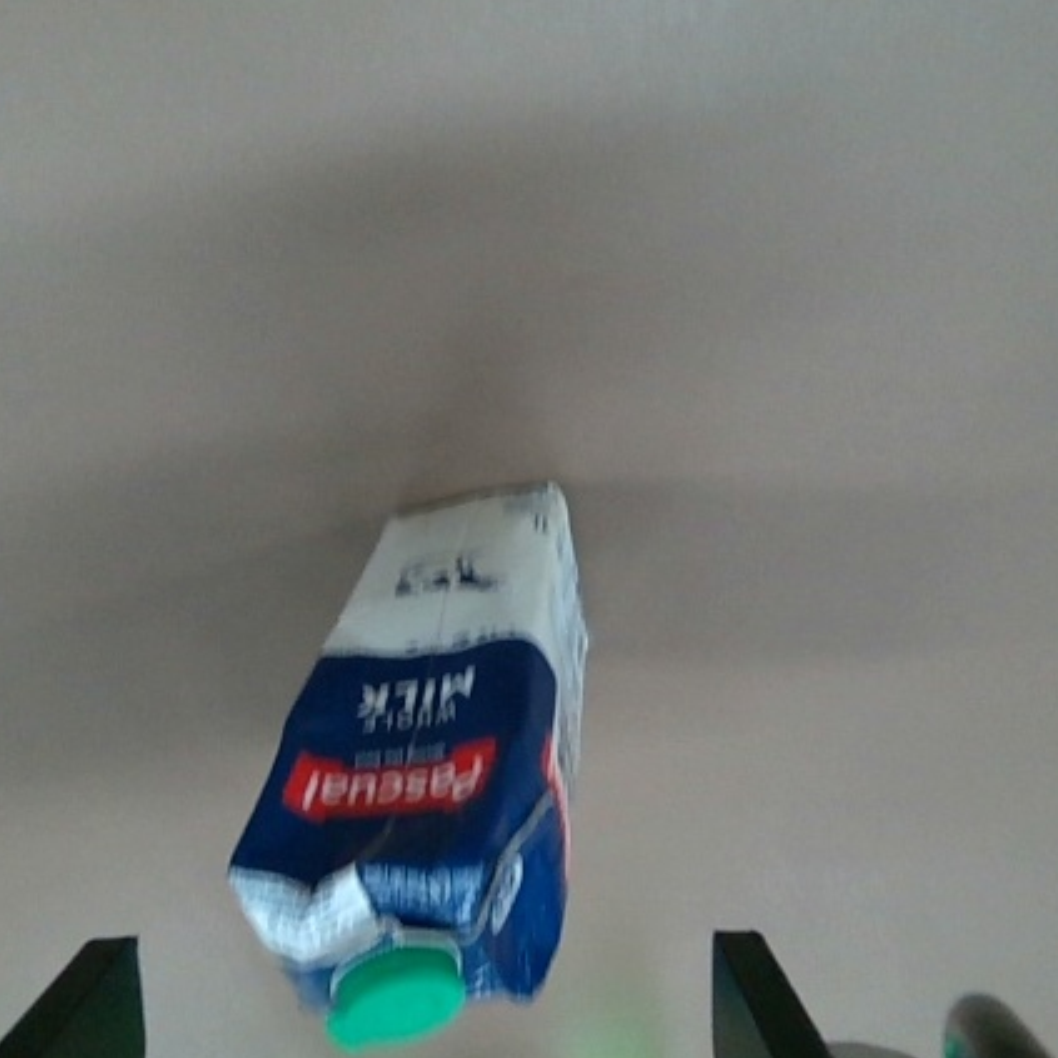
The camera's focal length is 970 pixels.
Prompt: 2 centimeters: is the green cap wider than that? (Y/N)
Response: Y

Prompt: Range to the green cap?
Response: It's about 23 centimeters away.

